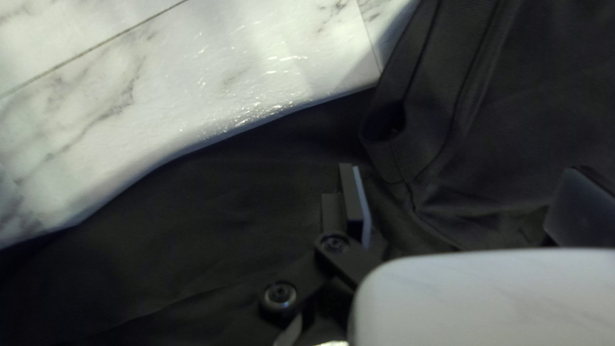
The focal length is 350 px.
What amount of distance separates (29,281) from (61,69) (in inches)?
7.02

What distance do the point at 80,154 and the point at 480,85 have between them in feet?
0.944

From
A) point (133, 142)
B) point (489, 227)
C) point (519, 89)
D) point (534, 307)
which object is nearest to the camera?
point (534, 307)

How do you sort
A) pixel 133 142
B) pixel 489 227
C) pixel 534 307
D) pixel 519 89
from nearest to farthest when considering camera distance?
pixel 534 307, pixel 519 89, pixel 489 227, pixel 133 142

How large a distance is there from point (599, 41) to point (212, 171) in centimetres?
24.4

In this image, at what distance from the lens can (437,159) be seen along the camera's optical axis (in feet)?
0.711

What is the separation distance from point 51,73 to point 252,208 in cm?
17.4

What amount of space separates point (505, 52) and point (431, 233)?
0.117 m

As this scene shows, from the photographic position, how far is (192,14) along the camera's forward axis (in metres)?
0.222

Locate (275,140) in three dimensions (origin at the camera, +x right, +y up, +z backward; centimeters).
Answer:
(-2.2, 2.8, -23.2)

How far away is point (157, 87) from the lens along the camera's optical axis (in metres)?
0.242

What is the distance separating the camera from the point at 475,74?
200mm

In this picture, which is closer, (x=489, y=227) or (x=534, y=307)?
(x=534, y=307)

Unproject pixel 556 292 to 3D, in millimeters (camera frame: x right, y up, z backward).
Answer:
(49, -22, -68)

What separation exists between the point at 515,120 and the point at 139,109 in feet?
0.817

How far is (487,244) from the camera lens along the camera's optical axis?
226 mm

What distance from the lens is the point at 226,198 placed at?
0.252m

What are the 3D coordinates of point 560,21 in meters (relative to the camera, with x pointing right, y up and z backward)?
(0.139, 0.089, -0.191)

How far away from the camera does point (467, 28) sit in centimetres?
19.7

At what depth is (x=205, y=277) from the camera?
28.4 cm

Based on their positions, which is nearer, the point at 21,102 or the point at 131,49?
the point at 131,49

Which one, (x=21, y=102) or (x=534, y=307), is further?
(x=21, y=102)

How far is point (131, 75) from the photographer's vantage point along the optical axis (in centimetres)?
24.2
